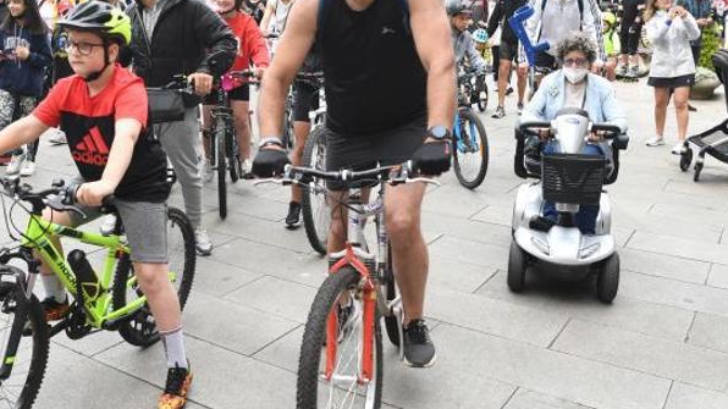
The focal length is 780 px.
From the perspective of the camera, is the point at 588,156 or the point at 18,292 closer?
the point at 18,292

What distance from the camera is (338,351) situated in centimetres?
285

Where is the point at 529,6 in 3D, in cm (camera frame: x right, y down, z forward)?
(169, -203, 808)

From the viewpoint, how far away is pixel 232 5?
22.4 feet

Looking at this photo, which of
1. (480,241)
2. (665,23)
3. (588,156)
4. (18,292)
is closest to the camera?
(18,292)

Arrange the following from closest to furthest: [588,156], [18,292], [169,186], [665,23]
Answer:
[18,292], [169,186], [588,156], [665,23]

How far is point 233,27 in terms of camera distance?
6.91 meters

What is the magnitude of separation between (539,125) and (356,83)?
1.96 meters

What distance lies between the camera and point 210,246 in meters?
5.59

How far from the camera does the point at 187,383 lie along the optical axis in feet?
11.5

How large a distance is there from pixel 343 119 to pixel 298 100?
10.1ft

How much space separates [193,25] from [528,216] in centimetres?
255

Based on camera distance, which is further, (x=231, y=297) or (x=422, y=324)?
(x=231, y=297)

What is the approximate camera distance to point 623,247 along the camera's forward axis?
5.88 meters

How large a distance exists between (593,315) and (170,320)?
245 cm

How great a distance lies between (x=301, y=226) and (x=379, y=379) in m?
3.23

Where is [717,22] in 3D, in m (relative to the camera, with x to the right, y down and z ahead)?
(6.80, -3.52, 15.45)

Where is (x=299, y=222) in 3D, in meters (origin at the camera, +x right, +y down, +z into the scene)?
(-0.51, 0.15, 6.21)

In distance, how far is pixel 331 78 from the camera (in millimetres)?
3428

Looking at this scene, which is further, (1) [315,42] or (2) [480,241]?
(2) [480,241]

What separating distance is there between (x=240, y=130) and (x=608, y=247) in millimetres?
3671

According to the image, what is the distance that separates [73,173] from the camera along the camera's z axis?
7.94 meters

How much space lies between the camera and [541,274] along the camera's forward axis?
506cm
